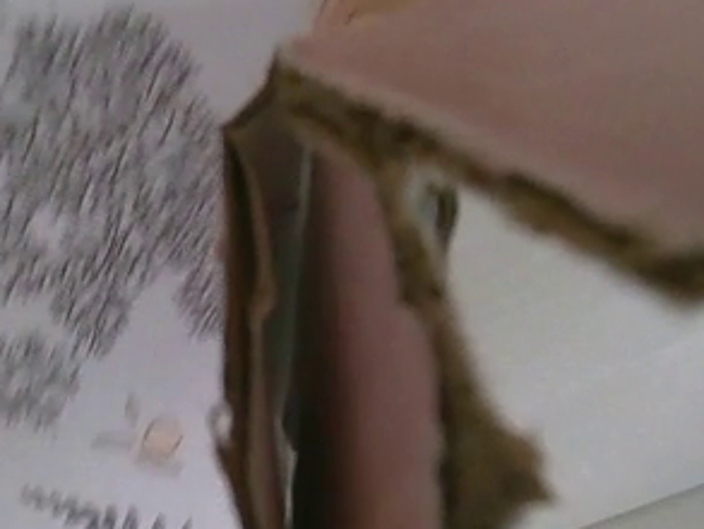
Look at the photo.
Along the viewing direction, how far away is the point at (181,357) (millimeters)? Depth: 177mm.
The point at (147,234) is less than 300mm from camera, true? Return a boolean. true
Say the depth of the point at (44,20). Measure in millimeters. It's 159mm away.
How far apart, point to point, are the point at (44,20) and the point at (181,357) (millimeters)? Estimated: 65mm.
